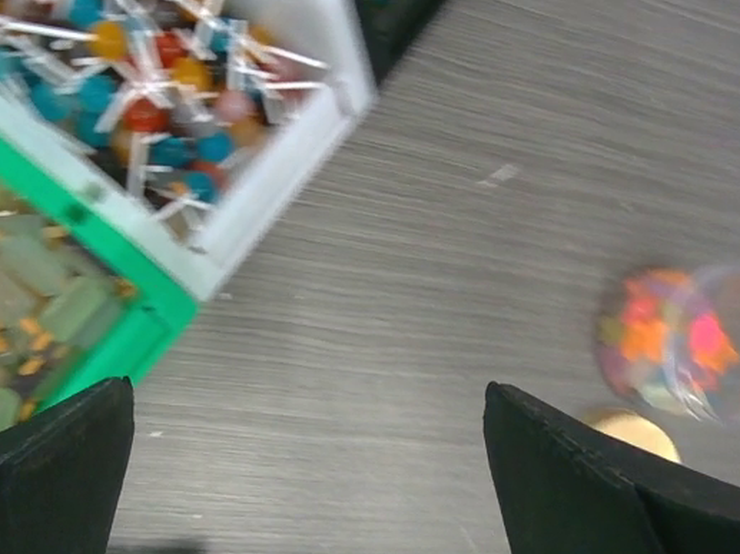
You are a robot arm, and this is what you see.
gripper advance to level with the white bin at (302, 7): 0.161 m.
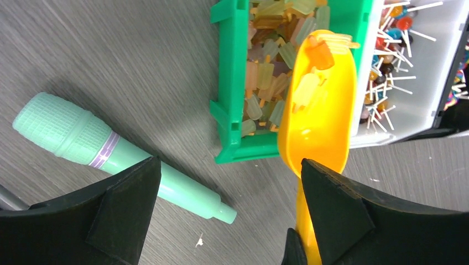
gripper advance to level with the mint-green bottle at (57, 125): 0.041 m.
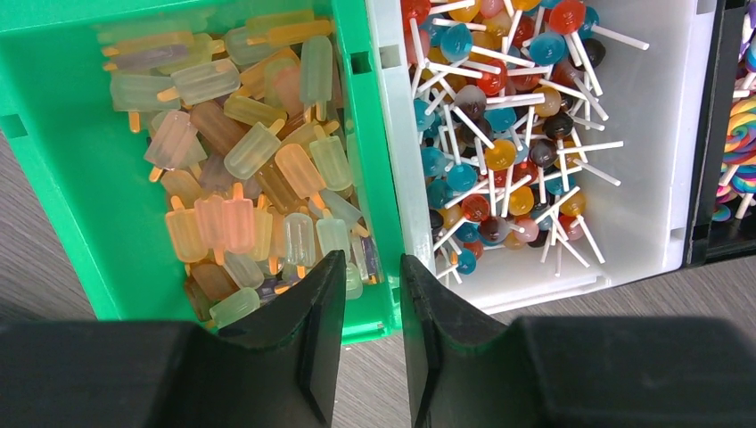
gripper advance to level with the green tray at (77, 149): 0.024 m.
